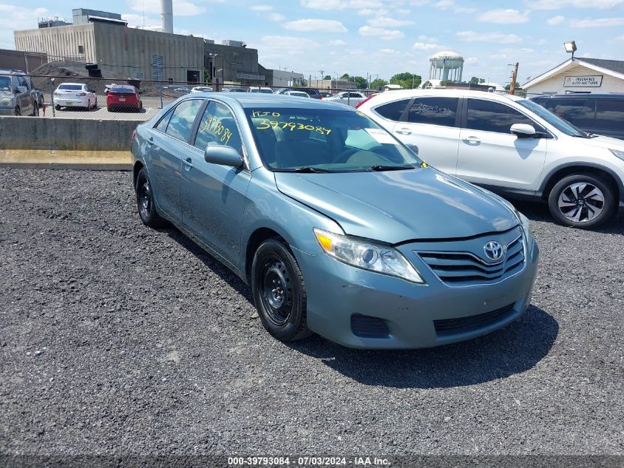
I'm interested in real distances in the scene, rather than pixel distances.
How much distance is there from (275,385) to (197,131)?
2.64m

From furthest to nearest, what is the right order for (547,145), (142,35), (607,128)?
(142,35)
(607,128)
(547,145)

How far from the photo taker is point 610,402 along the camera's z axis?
124 inches

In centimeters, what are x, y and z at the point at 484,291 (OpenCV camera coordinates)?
(106, 36, 325)

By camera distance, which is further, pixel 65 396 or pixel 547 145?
pixel 547 145

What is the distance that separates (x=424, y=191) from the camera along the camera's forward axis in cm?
386

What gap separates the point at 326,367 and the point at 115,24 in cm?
7322

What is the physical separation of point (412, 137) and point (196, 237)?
4.35 meters

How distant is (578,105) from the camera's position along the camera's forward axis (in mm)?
9466

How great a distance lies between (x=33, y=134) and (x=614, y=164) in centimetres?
940

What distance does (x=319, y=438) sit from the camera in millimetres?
2758

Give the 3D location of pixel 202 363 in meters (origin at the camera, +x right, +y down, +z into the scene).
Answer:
(-0.71, 0.84, 3.42)

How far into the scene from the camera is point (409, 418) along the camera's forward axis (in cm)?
294

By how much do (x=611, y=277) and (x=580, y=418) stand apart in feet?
9.15

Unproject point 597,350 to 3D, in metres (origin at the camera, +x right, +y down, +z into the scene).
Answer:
(2.04, 0.83, 3.77)

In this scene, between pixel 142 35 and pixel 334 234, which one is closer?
pixel 334 234

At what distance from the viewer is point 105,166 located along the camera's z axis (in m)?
9.41

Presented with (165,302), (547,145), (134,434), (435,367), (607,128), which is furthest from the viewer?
(607,128)

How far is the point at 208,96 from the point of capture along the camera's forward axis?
5.04 m

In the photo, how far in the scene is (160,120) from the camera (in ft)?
19.1

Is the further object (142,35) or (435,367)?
(142,35)

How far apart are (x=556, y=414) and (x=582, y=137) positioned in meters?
5.31

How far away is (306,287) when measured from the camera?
3.31 m
